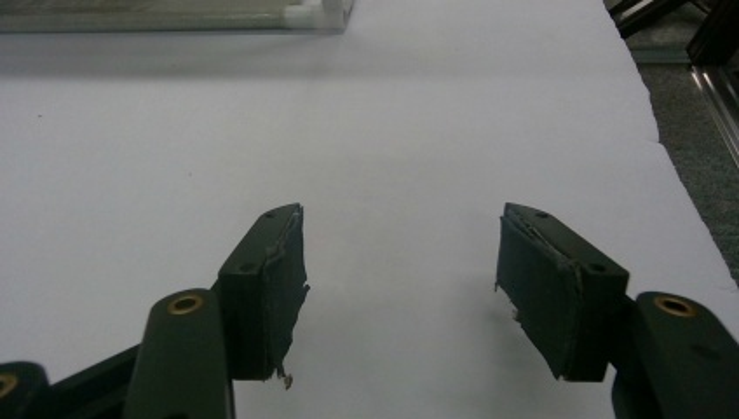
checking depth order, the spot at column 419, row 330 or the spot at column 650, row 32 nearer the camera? Of the spot at column 419, row 330 and the spot at column 650, row 32, nearest the camera position is the spot at column 419, row 330.
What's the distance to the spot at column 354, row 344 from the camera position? Relative to the camera, the spot at column 354, row 344 sits at a depth of 117 mm.
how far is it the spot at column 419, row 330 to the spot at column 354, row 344 The distance separating the spot at column 419, row 330 and the spot at column 354, row 344 is roughly 20 mm.
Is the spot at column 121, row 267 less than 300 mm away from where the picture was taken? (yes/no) yes
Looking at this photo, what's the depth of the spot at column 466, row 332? From the lens, the spot at column 466, row 332 is about 116 mm away.
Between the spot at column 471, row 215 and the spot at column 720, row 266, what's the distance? A straight line from the spot at column 471, row 215 to the spot at column 720, row 266 would be 78 mm long.
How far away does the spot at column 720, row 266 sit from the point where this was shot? The spot at column 720, row 266 is at a depth of 120 mm.
